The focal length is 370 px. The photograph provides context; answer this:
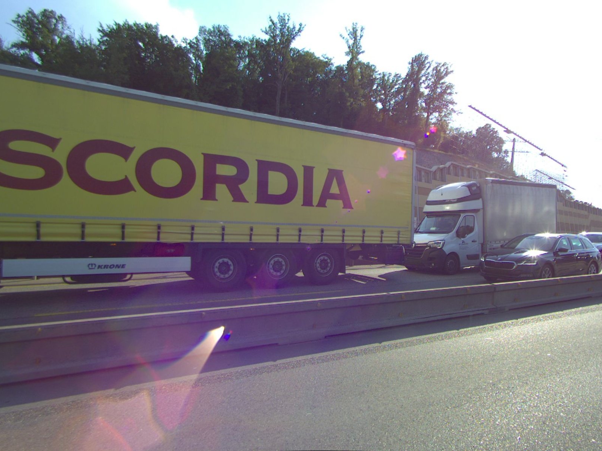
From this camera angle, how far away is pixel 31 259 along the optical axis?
351 inches

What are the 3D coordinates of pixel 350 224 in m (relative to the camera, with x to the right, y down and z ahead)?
(1.34, -0.02, 9.92)

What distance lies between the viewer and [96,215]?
725 centimetres

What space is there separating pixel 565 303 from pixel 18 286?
11.7m

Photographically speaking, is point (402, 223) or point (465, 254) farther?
point (465, 254)

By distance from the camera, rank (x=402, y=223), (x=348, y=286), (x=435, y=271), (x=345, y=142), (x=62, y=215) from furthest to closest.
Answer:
(x=435, y=271) → (x=402, y=223) → (x=345, y=142) → (x=348, y=286) → (x=62, y=215)

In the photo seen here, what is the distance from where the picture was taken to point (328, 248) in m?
9.65

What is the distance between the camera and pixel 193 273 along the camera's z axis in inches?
401

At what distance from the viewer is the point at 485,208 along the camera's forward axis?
42.5 feet

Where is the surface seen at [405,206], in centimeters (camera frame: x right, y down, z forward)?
(311, -54, 1084)

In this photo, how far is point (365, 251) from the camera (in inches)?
485

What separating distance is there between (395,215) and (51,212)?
8.11 meters

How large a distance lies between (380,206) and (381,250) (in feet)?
3.94

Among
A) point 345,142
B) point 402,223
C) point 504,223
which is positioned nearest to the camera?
point 345,142

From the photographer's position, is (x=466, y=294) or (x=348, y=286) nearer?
(x=466, y=294)

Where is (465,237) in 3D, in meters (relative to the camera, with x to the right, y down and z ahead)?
(5.77, 0.40, 12.59)

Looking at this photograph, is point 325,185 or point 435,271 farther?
point 435,271

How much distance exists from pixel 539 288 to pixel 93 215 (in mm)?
9050

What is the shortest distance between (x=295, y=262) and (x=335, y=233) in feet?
8.12

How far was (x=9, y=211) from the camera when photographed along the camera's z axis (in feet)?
22.0

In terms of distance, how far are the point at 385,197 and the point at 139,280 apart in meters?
6.85

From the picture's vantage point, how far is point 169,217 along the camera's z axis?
7848 mm

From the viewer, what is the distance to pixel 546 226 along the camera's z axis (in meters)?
14.9
